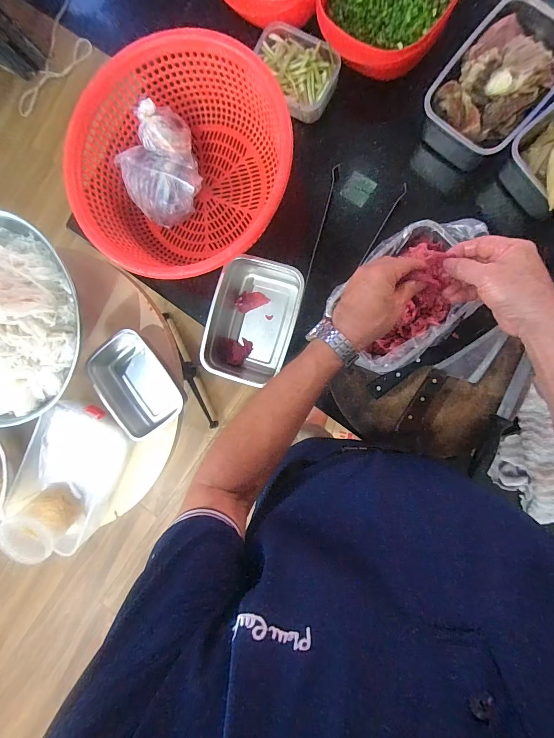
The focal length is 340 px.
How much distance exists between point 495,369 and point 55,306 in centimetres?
73.9

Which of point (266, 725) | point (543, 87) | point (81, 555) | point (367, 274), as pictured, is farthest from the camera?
point (81, 555)

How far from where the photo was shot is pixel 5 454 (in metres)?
0.62

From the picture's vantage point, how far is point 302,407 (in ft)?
1.22

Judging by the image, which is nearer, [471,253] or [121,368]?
[471,253]

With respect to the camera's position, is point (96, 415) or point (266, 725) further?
point (96, 415)

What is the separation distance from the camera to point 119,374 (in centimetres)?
67.1

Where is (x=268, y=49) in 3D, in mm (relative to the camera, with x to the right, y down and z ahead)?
(-14, -546, 565)

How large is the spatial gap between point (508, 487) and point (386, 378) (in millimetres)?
285

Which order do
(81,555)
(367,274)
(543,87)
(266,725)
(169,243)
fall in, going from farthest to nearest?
(81,555), (169,243), (543,87), (367,274), (266,725)

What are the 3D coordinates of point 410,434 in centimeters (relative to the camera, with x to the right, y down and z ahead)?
(23.2, 11.2, 58.4)

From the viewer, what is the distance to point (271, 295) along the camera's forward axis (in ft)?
2.14

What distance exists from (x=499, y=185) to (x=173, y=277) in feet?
1.90

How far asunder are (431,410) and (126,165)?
2.264ft

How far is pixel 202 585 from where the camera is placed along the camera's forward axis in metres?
0.24

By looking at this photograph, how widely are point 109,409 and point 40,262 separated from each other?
0.27 m

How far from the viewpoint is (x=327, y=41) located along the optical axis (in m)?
0.54

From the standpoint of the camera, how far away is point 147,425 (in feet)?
2.13

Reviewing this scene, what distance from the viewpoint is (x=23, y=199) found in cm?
138.2

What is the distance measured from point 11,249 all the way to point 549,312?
750mm

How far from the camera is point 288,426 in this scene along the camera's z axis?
0.37 meters

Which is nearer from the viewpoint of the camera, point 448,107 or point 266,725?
point 266,725

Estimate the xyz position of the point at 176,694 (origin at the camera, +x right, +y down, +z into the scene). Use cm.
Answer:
(-5.0, 16.4, 17.5)
